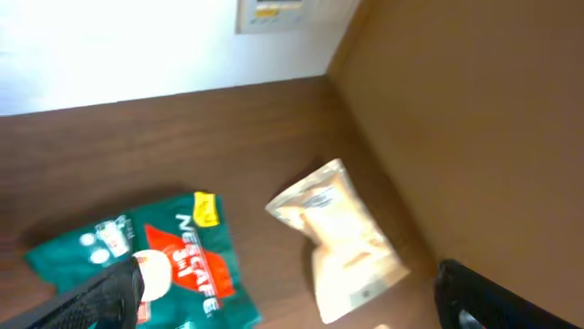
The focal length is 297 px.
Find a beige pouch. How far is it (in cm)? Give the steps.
Pixel: (342, 242)
Opposite edges: (296, 183), (369, 301)
Apparent size = √((369 - 296)² + (301 - 183)²) = 139 px
Real size ≈ 21.9 cm
Distance = focal length × real size / apparent size = 297 × 21.9 / 139 = 46.8 cm
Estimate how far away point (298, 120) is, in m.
0.618
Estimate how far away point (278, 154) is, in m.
0.563
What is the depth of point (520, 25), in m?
0.345
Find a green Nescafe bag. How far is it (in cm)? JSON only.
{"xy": [164, 261], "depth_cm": 34.5}
